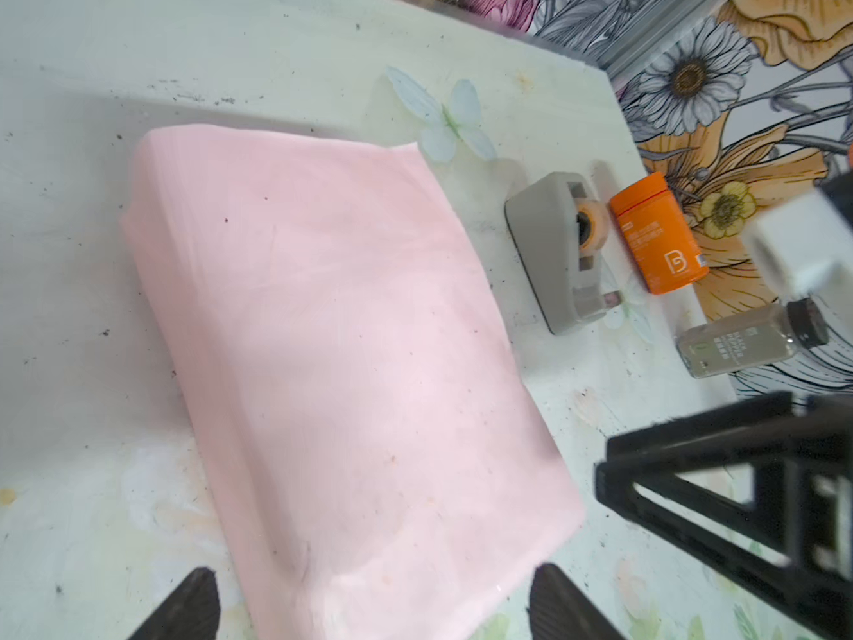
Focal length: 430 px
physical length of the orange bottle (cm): 10.8
